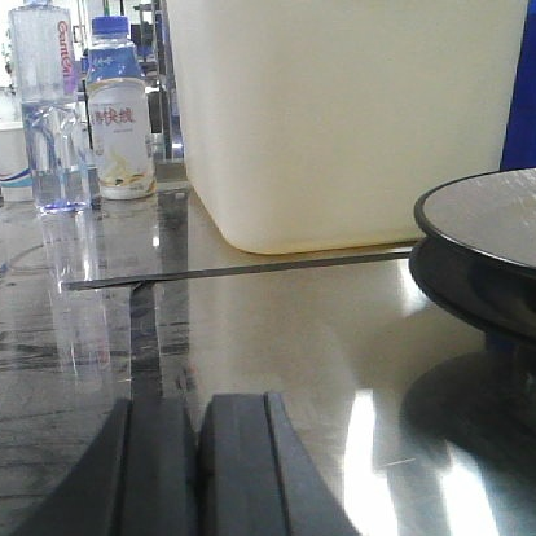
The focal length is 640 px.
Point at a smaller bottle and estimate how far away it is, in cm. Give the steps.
Location: (119, 123)
Edge pixels: (88, 111), (146, 104)
Apparent size = √((146 − 88)² + (111 − 104)²) = 58 px
Real size ≈ 6.2 cm
Depth = focal length × real size / apparent size = 640 × 6.2 / 58 = 68.4 cm
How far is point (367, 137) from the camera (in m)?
0.458
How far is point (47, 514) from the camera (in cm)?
8.0
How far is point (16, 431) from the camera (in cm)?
30.2
